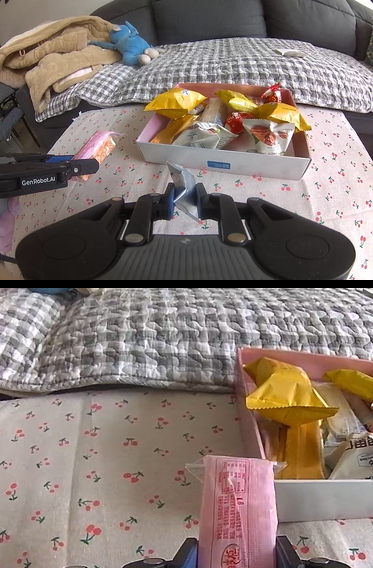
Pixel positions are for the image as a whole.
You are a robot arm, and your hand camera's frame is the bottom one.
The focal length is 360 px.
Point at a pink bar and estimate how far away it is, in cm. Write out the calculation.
Position in the image: (237, 536)
Edge pixels: (199, 539), (275, 535)
Span in the image = sqrt((275 - 199)**2 + (539 - 535)**2) = 76 px
Real span ~ 2.9 cm
Depth = focal length * real span / span in the image = 360 * 2.9 / 76 = 13.7 cm
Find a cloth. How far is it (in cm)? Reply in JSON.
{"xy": [23, 473], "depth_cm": 28.1}
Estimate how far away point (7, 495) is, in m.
0.262
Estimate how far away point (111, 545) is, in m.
0.246
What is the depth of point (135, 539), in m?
0.252
